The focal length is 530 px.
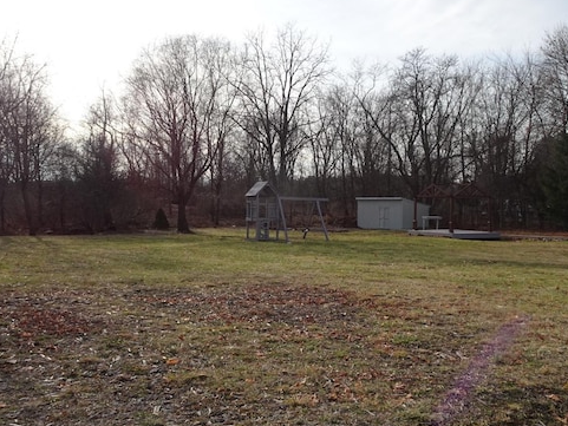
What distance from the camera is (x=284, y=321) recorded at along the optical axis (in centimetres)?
673

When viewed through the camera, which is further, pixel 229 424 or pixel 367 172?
pixel 367 172

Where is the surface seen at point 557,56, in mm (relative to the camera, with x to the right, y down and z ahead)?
(15135, -8679, 29070)

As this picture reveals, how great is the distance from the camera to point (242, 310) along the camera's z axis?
7.29 meters

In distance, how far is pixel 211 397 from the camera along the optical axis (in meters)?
4.14

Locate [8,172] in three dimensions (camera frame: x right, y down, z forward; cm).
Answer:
(-1521, -222, 2888)

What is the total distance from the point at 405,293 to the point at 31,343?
5.71 metres

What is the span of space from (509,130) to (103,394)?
128 ft

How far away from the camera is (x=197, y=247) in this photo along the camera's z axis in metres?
18.5

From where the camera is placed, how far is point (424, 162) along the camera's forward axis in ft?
137

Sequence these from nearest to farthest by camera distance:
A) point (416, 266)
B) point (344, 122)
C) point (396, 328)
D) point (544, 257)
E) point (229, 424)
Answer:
point (229, 424), point (396, 328), point (416, 266), point (544, 257), point (344, 122)

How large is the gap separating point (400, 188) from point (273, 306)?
1476 inches

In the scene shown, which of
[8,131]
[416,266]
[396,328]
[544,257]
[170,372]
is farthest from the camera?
[8,131]

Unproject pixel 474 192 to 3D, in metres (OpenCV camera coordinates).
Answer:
(10.85, -1.15, 30.06)

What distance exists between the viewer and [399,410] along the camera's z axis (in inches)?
152

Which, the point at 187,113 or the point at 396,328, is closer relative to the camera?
the point at 396,328

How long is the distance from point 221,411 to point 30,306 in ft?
15.3

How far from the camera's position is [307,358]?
5.16m

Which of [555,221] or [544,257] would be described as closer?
[544,257]

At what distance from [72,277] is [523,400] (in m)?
8.44

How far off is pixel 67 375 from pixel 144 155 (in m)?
29.9

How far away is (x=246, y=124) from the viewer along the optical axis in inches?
1536

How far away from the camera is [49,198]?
30.5 metres
